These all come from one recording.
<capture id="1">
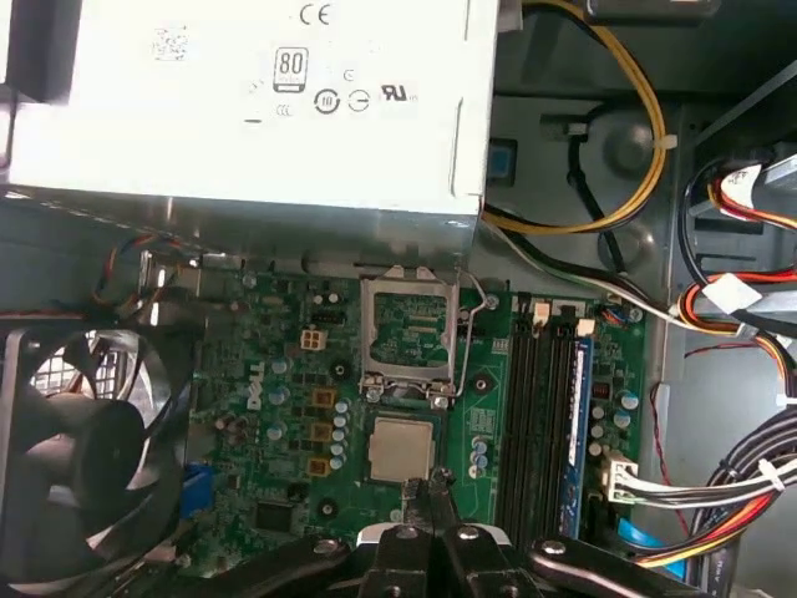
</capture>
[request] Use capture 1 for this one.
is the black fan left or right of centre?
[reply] left
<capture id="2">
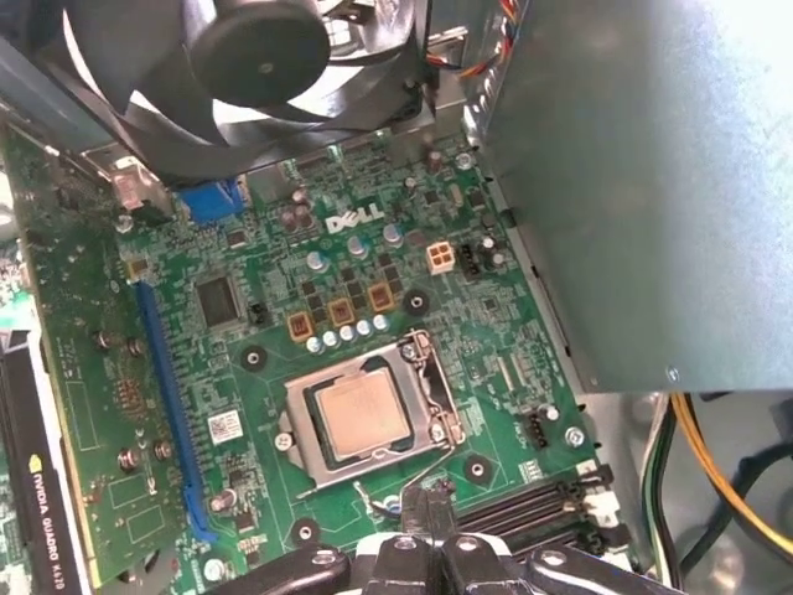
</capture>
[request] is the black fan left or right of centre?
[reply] left
